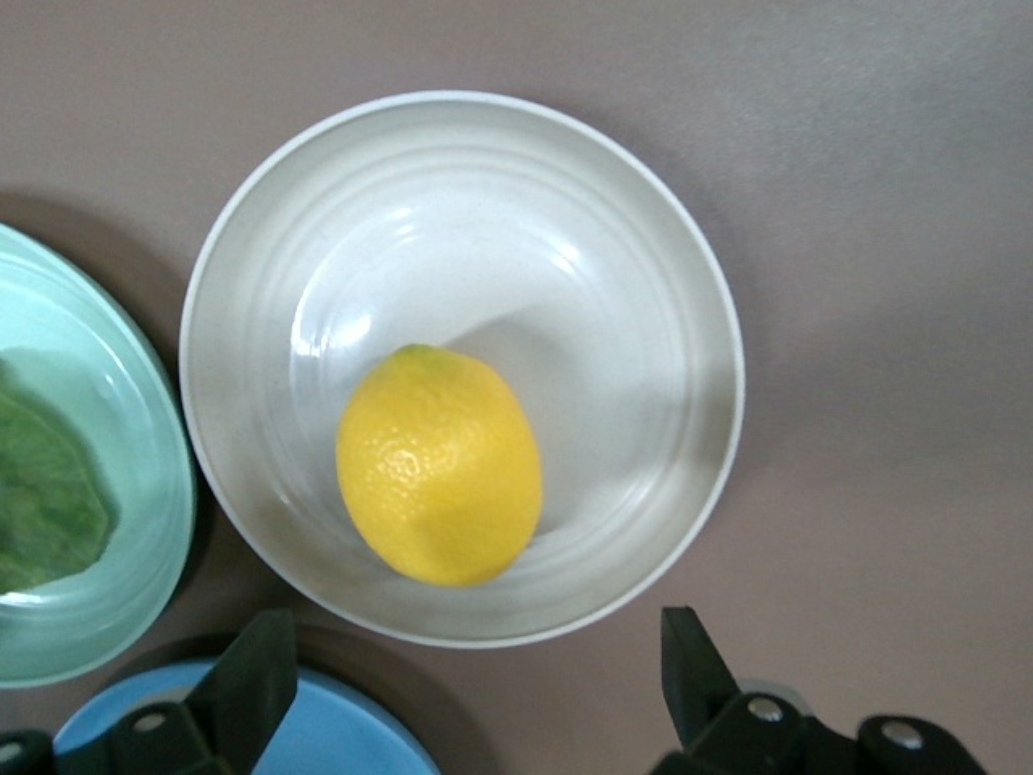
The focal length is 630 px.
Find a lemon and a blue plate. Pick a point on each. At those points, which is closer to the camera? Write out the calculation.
Lemon: pixel (439, 465), depth ≈ 18.0 cm
Blue plate: pixel (323, 743), depth ≈ 26.4 cm
Compare the depths: 18.0 < 26.4
Closer to the camera: lemon
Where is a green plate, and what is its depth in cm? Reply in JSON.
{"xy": [113, 485], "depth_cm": 25.7}
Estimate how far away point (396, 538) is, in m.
0.188
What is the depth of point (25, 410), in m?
0.249
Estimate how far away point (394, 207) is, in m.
0.220
